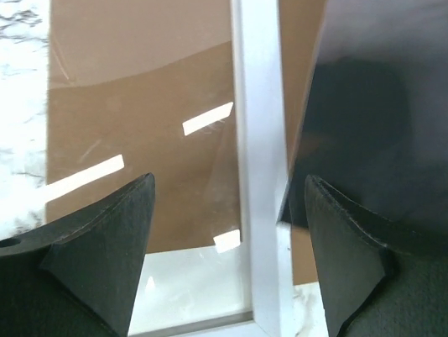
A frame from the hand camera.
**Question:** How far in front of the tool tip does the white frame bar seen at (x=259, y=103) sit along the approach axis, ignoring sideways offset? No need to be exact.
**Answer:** 3 inches

